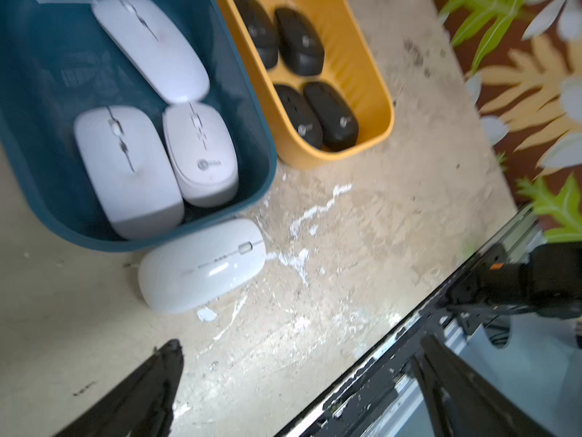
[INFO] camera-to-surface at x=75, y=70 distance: 8.8 in
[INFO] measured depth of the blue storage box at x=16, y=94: 7.4 in
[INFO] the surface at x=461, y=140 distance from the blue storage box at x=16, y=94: 24.6 in
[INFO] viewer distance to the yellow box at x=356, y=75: 12.9 in
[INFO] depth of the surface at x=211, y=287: 8.5 in
